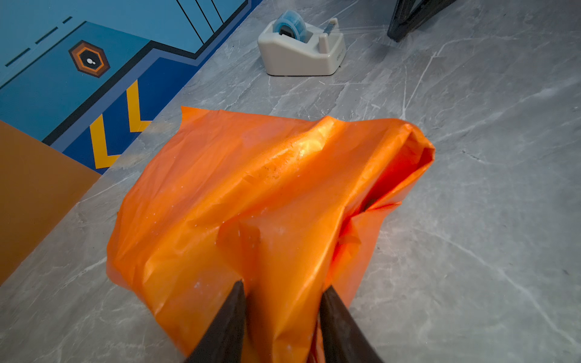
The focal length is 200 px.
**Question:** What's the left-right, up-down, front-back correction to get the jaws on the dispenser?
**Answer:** 0.028m right, then 0.108m up, then 0.247m forward

